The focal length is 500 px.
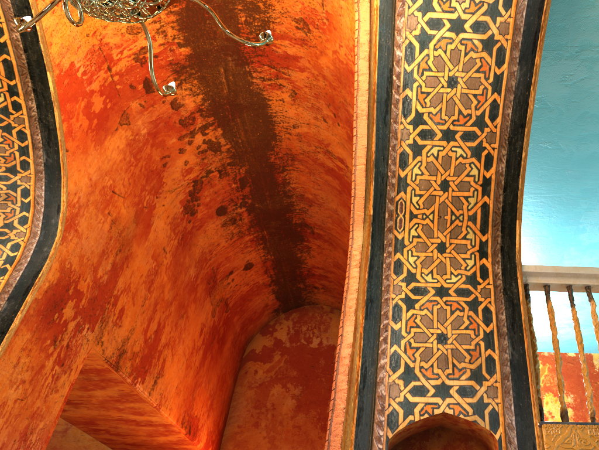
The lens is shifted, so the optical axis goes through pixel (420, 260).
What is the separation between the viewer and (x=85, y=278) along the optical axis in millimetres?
3703

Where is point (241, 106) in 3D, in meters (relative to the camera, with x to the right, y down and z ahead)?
(-1.79, -1.53, 4.94)

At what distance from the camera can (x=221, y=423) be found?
271 inches

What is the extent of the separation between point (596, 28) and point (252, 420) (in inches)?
252

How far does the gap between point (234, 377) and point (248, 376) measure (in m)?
0.24

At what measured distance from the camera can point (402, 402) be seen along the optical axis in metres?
2.93

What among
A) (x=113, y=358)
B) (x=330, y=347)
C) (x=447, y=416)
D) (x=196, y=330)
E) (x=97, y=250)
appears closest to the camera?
(x=447, y=416)

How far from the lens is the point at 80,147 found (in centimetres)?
357

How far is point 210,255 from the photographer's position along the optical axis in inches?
235

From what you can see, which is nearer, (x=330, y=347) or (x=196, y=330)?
(x=196, y=330)

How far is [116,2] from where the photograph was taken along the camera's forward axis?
1.83 m

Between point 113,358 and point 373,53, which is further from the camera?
point 113,358

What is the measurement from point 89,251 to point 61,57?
1356 mm

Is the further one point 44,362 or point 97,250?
point 97,250

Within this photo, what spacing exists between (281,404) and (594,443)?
5.46 m

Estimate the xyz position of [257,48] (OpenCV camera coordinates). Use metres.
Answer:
(-1.50, -1.92, 4.52)

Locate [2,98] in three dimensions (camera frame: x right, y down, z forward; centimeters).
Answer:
(-279, -108, 331)

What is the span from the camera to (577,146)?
4.42 m

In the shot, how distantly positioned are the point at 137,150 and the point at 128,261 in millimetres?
957

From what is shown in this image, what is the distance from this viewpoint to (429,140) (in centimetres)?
348

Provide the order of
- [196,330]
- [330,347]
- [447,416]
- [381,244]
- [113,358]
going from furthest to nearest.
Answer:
[330,347] → [196,330] → [113,358] → [381,244] → [447,416]

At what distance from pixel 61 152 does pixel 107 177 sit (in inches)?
19.9

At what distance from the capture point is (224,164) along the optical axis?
5.35 m
